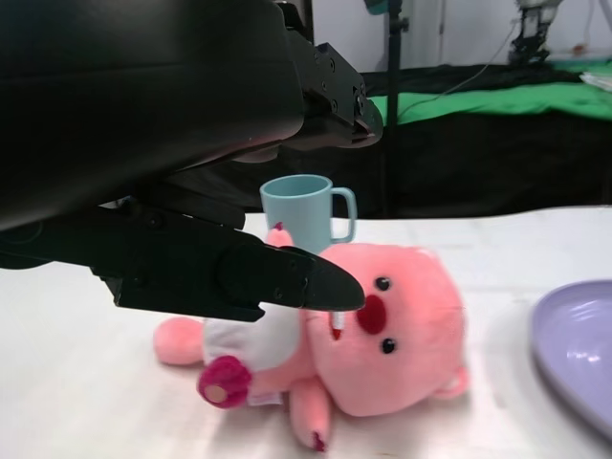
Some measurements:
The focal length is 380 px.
What is the depth value of the surface at (523, 377) in centimeters? Tell me briefly. Looks like 29.2 centimeters.
Can you tell how far the plate at (579, 355) is from the camera in centimeters? Tell me briefly. Looks like 30.3 centimeters.
What's the straight distance from the surface at (172, 438) over to the surface at (29, 308) in centimeters? Tell me briefly. Looks like 27.6 centimeters.
Distance of the surface at (275, 382) from the lens in centimeters? Tell me briefly. Looks like 24.3 centimeters.
how far away is the surface at (221, 360) from the camera in this shot
[centimeters] Tell me briefly. It's roughly 23.3 centimeters from the lens.
Of the surface at (366, 253) and the surface at (29, 308), which has the smaller depth? Tell me briefly. That would be the surface at (366, 253).
Is the surface at (172, 438) less than 36 centimeters from the camera? Yes.
Let me check the distance from the plate at (579, 355) to the surface at (523, 377). [centimeters] Tell me briefly. roughly 5.4 centimeters
